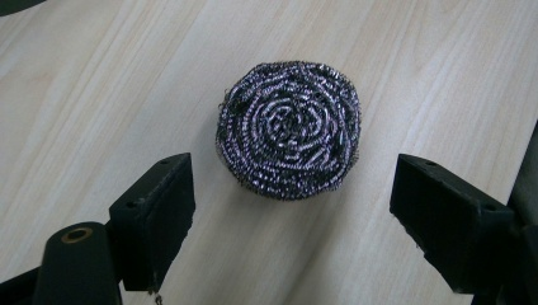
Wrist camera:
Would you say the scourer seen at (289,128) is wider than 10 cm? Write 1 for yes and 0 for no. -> 0
